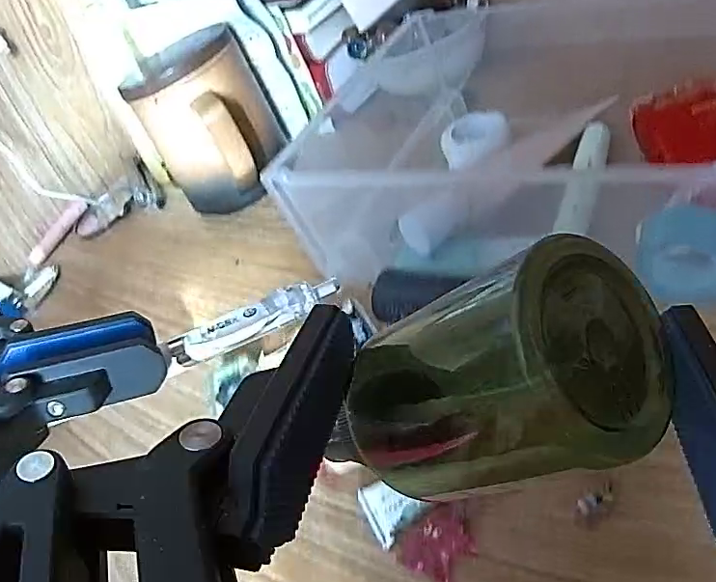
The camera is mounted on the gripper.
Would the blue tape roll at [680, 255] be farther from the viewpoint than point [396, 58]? No
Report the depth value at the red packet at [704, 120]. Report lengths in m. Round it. 0.24 m
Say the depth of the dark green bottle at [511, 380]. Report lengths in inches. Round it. 4 in
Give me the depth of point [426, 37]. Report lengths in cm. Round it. 34 cm
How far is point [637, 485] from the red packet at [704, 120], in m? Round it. 0.17 m
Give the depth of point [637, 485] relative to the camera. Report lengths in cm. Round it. 18 cm
